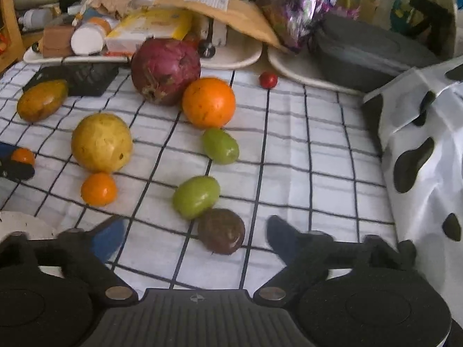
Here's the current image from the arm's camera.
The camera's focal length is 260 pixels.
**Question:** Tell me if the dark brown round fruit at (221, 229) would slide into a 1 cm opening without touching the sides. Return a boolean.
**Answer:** false

